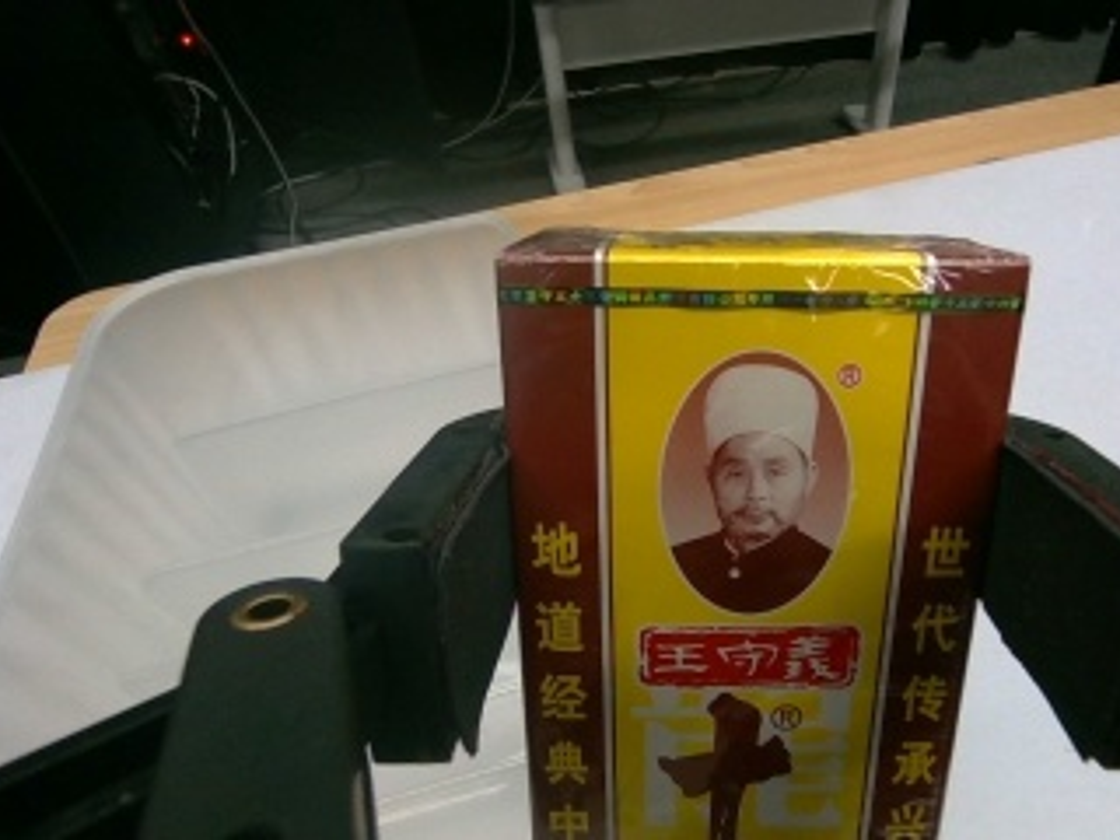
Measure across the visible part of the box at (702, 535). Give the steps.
Real size ≈ 5.2 cm
Opposite edges: (516, 535), (985, 535)
Apparent size = 985 - 516 = 469 px
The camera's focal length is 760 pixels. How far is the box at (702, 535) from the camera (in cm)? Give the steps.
Distance = focal length * real size / apparent size = 760 * 5.2 / 469 = 8.4 cm
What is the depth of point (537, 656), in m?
0.088
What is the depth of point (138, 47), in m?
1.239
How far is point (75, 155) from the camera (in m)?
1.031
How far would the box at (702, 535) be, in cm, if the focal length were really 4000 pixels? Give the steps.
Distance = focal length * real size / apparent size = 4000 * 5.2 / 469 = 44.3 cm
